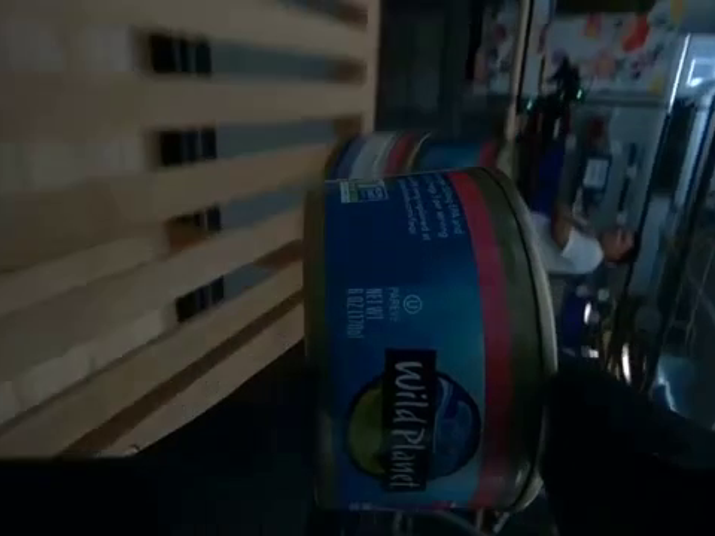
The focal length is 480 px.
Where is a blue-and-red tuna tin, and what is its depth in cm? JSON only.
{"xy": [431, 343], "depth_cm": 8.5}
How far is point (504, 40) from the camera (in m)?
3.234
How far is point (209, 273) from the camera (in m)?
0.173
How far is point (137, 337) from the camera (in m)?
0.147
